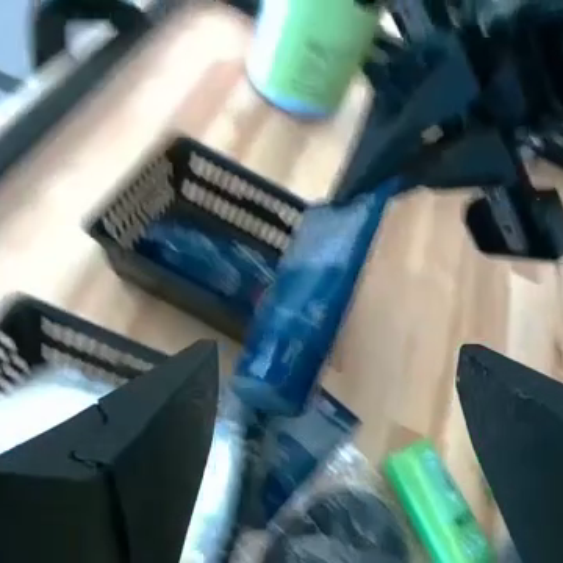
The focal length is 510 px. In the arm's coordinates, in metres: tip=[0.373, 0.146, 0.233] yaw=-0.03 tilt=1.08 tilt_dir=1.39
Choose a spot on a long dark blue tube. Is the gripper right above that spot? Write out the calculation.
Long dark blue tube: pixel (307, 305)
Going straight down, the gripper lands at: (224, 545)
Gap right in the picture ~ 0.006 m
Gap up in the picture ~ 0.054 m
Picture right, in the arm's axes = (cos(yaw), sin(yaw)) = (cos(-0.03), sin(-0.03)) = (1.000, -0.030)
Picture up, in the arm's axes = (-sin(yaw), cos(yaw)) = (0.030, 1.000)
Move = gap right * picture right + gap up * picture up = 0.006 * (1.000, -0.030) + 0.054 * (0.030, 1.000) = (0.008, 0.054) m
Goal = tip + move = (0.373, 0.146) + (0.008, 0.054) = (0.381, 0.200) m
Distance to move = sqrt(0.008**2 + 0.054**2) = 0.055 m
Lined up (within 0.02 m)? 0.055 >= 0.02, so no
